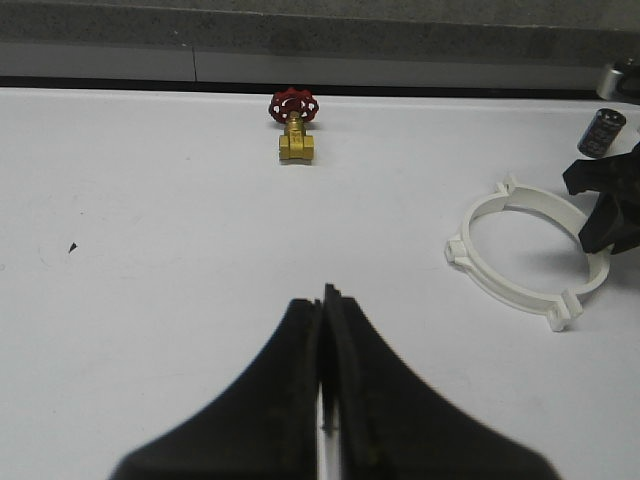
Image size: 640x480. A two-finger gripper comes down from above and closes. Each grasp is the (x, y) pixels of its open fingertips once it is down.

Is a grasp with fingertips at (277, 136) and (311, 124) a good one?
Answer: No

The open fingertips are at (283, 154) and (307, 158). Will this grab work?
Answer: No

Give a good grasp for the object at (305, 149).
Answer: [[274, 129], [315, 130]]

